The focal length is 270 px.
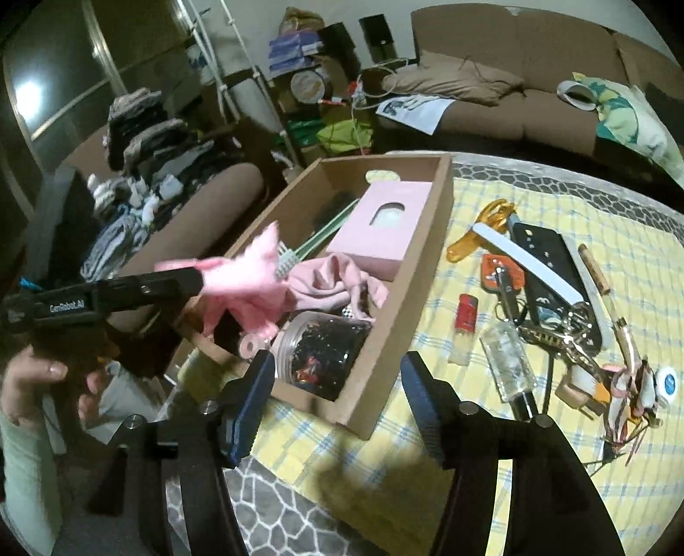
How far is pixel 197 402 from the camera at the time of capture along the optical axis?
28.8cm

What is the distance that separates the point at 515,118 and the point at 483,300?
0.865 m

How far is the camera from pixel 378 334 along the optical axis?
187 mm

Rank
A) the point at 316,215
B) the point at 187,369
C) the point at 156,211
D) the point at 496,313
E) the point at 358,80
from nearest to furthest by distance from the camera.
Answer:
the point at 496,313, the point at 187,369, the point at 316,215, the point at 156,211, the point at 358,80

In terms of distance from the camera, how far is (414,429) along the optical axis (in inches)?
8.16

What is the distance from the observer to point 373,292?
292mm

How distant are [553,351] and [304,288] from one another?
271 millimetres

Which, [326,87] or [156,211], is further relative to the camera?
[326,87]

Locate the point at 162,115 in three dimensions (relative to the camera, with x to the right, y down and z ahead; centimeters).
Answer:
(-69.9, -64.5, 74.3)

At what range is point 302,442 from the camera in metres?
0.226

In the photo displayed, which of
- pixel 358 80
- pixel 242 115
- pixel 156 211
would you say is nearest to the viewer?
pixel 156 211

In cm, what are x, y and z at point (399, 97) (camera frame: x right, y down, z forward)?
(24.6, -76.5, 94.4)

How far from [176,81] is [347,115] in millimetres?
1156

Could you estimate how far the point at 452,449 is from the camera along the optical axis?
0.063 meters

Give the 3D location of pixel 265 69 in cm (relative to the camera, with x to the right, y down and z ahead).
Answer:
(-50.8, -142.1, 138.1)

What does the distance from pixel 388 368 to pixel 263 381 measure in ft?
0.447

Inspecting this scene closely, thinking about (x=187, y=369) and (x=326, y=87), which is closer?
(x=187, y=369)

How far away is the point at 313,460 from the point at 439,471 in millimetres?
115

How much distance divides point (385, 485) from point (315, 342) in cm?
14.2

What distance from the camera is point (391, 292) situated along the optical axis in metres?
0.207

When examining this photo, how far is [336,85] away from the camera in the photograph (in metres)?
1.383

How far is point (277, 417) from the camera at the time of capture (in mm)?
251
